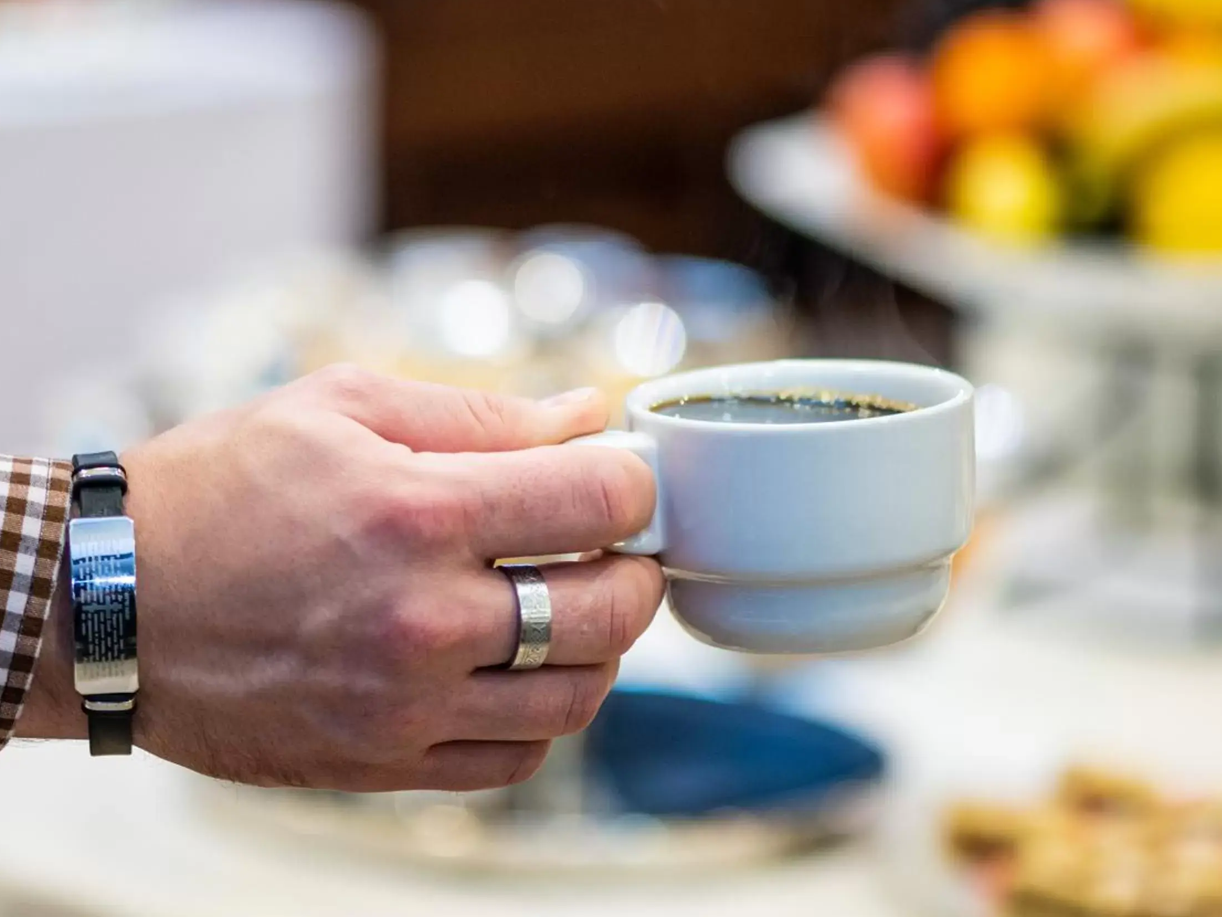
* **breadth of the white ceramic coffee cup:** 0.080 m.
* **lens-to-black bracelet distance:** 0.853 m.
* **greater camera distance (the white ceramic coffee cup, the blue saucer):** The blue saucer.
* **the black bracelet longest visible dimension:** 0.081 m.
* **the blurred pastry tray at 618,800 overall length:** 0.263 m.
